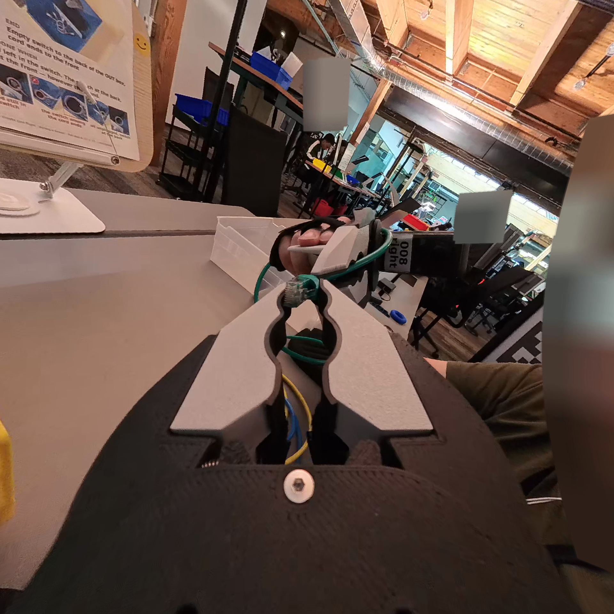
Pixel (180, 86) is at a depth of 162.5 inches.
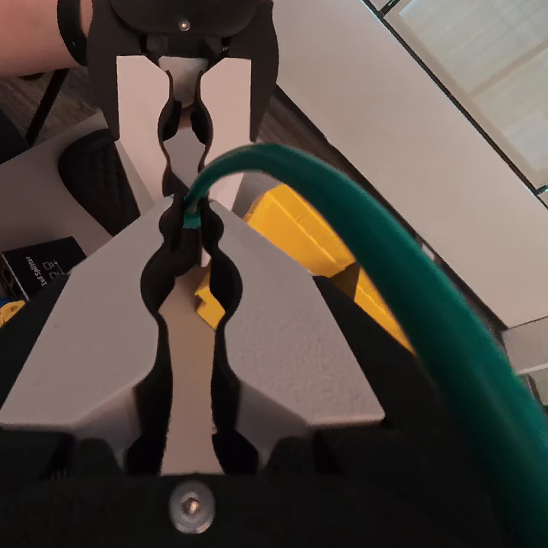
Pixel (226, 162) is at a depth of 3.8 inches.
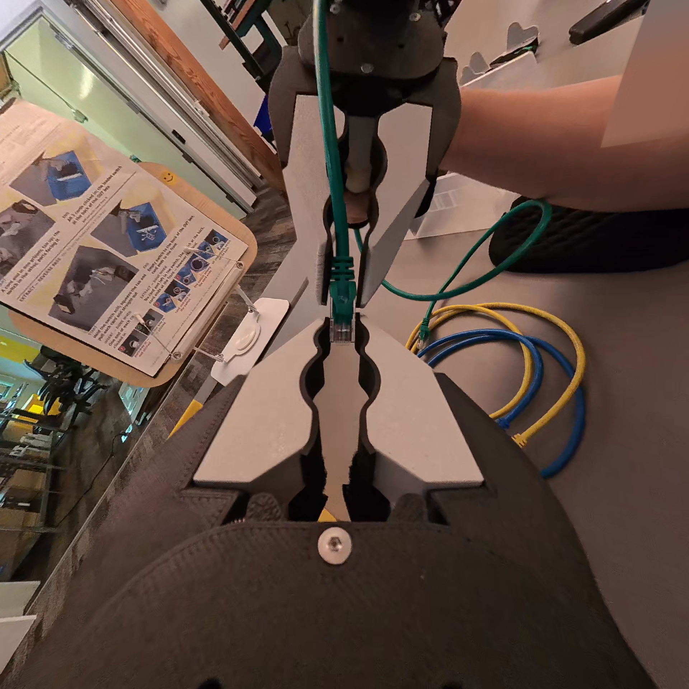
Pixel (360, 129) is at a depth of 6.4 inches.
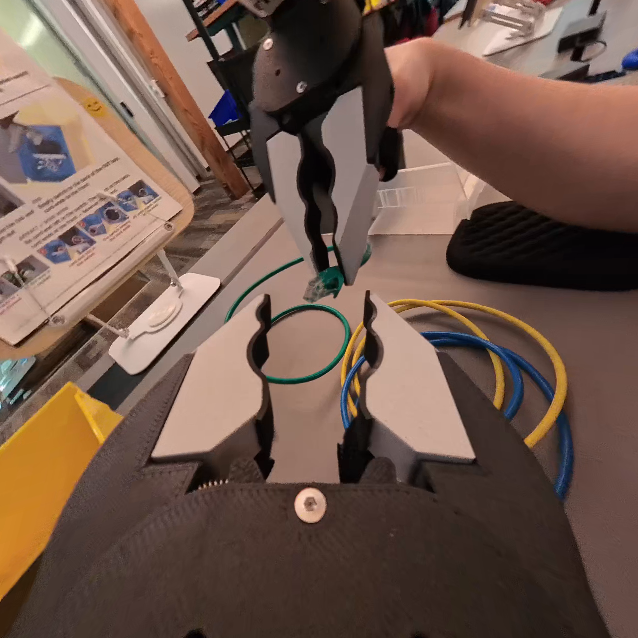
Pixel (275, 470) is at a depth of 10.2 inches.
